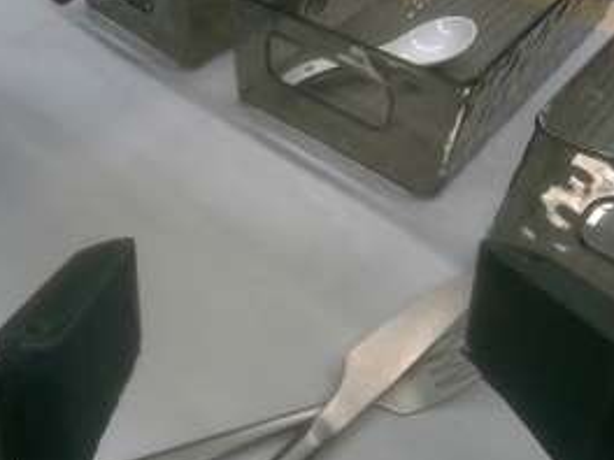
Of the pair the point at x=205, y=124 and the point at x=577, y=268, the one farther out is the point at x=205, y=124.
The depth of the point at x=263, y=15 is 10.8 inches.
In this image, the point at x=170, y=52 is behind the point at x=150, y=242 by roughly 3.8 inches.
The Euclidean distance from the point at x=170, y=52 to the point at x=263, y=15 measures 4.5 inches.
The camera's distance to the point at x=54, y=356 comes out to 2.5 inches.
The 3D distance between the point at x=577, y=268 and the point at x=203, y=382 comes to 6.8 inches.
